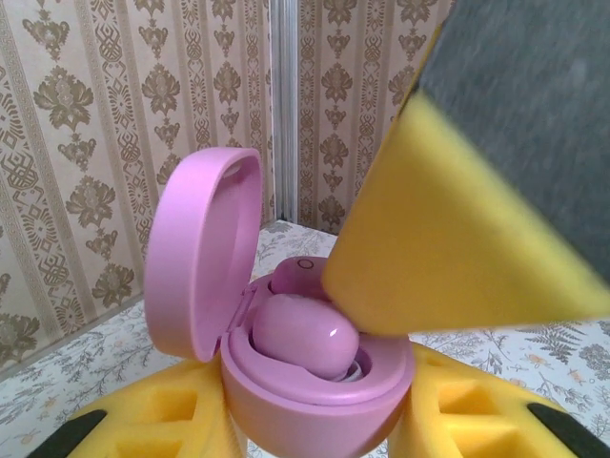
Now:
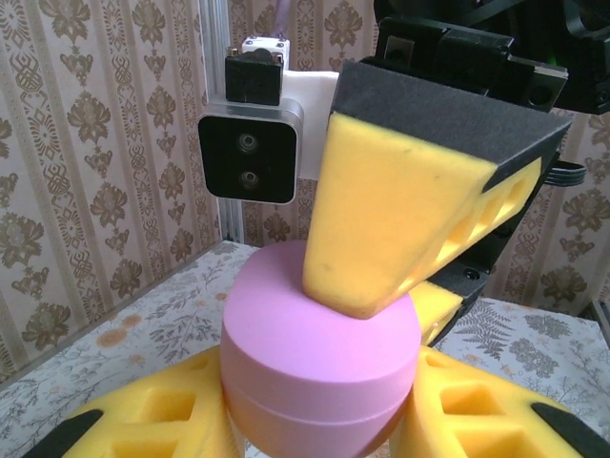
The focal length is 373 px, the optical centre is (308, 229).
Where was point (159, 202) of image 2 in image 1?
hidden
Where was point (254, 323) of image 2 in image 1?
moved
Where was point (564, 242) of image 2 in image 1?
out of view
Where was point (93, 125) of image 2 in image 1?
[164, 97]
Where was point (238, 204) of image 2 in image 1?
[294, 185]
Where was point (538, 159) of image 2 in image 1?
moved
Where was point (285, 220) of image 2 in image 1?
[340, 203]
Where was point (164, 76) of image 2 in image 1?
[231, 52]
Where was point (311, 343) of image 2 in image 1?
moved
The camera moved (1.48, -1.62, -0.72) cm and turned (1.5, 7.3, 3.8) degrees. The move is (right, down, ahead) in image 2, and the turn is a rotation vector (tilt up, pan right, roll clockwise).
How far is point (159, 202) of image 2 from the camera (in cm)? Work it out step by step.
In image 1: hidden, so can't triangulate
Depth ≈ 69.0 cm
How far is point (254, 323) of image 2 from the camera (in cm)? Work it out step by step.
In image 1: it moved, so can't triangulate
Depth ≈ 7.0 cm
